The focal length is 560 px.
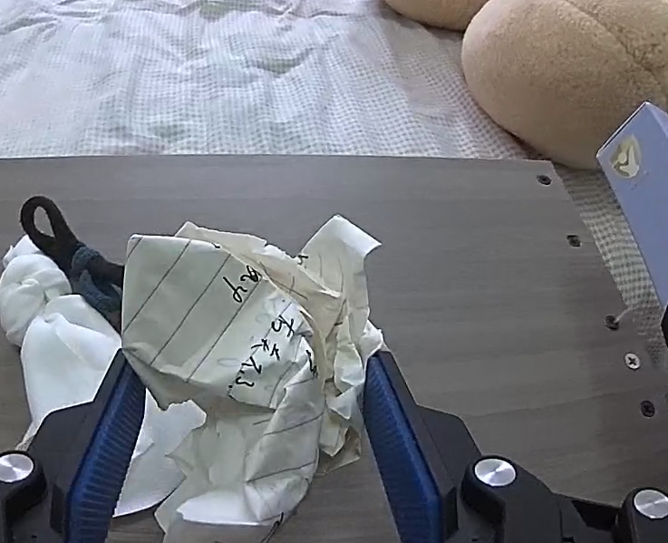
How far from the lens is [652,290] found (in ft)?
1.45

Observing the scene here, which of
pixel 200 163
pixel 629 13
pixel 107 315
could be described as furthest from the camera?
pixel 629 13

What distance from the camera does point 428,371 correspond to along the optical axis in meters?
0.21

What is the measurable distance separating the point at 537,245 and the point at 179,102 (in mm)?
346

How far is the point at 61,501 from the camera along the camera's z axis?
70mm

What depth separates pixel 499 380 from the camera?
21.4cm

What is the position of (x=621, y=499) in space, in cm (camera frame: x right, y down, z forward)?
(11.5, 9.0, 18.4)

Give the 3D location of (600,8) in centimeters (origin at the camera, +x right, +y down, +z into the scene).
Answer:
(20.7, -18.8, 34.9)

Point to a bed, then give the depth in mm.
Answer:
(119, 34), 540 mm

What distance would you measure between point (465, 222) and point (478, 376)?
0.09m

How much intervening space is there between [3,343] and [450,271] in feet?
0.63

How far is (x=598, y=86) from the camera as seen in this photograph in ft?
1.19

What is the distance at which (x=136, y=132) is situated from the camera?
0.43m

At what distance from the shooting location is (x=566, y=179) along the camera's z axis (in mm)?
480

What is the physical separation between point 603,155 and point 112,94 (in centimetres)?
42.6

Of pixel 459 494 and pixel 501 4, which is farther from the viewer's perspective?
pixel 501 4

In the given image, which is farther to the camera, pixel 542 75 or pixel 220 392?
pixel 542 75

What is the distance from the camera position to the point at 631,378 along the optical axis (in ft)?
0.72

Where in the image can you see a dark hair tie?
[64,243]
